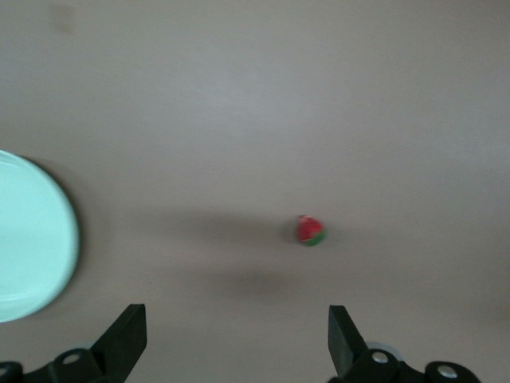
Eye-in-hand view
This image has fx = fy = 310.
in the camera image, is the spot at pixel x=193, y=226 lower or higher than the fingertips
higher

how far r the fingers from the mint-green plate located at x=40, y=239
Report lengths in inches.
12.2

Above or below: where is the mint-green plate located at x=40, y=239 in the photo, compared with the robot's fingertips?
above

